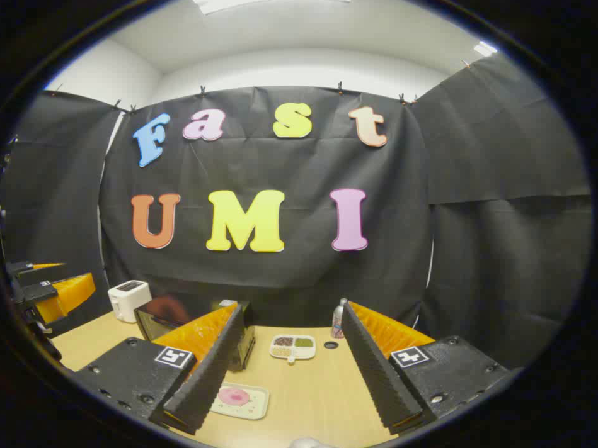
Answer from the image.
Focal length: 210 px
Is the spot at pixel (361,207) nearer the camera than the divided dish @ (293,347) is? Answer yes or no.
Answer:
No.
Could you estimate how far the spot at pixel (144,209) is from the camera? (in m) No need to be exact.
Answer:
Around 0.84 meters.
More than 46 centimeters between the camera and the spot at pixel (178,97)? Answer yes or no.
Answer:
Yes.
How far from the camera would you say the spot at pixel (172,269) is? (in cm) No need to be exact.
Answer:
Around 82 centimeters.
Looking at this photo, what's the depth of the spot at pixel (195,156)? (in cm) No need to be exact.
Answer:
Around 89 centimeters.
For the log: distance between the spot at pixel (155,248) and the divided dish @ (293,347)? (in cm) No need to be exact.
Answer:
Around 83 centimeters.
